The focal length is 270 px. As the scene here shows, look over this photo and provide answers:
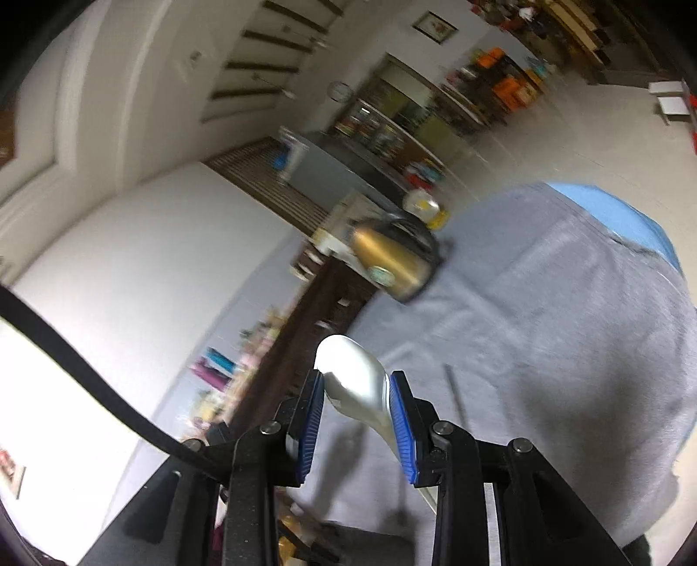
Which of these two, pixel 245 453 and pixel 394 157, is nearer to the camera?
pixel 245 453

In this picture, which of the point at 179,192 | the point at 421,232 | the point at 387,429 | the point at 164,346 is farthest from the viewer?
the point at 179,192

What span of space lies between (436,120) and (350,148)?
1.964 meters

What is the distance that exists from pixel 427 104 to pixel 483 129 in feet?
3.570

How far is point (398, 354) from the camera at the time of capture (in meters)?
0.550

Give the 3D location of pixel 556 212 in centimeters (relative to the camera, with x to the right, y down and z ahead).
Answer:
(34.9, -16.2, 33.8)

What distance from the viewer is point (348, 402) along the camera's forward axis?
115mm

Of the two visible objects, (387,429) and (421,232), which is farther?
(421,232)

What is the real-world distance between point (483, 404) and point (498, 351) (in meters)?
0.077

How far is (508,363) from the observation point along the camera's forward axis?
0.294m

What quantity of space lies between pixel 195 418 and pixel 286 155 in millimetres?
2947

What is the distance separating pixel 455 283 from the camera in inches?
20.43

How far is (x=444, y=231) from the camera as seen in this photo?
0.728m

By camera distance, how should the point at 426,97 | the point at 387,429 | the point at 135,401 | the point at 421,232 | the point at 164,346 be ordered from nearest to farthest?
the point at 387,429, the point at 421,232, the point at 135,401, the point at 164,346, the point at 426,97

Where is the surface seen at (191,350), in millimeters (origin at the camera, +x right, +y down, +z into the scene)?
(-1085, 287, 1548)

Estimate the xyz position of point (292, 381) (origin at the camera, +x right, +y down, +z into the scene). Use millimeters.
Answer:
(-188, 231, 800)

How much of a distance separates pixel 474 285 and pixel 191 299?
1.894 metres

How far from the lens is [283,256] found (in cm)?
246.5

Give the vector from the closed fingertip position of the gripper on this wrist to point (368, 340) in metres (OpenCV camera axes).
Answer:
(0.042, 0.053, 0.590)

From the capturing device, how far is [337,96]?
354.4 centimetres

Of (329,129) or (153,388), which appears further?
(329,129)

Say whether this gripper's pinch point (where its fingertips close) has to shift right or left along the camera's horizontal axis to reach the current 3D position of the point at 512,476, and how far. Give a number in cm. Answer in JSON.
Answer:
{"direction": "right", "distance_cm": 4.4}

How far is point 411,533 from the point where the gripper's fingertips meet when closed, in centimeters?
26.9

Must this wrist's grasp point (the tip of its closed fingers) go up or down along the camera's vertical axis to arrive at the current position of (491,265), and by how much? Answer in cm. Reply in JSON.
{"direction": "up", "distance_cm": 11.3}

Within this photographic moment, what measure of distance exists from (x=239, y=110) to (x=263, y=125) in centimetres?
76.2

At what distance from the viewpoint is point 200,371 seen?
1039mm

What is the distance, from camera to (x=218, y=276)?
1.951 meters
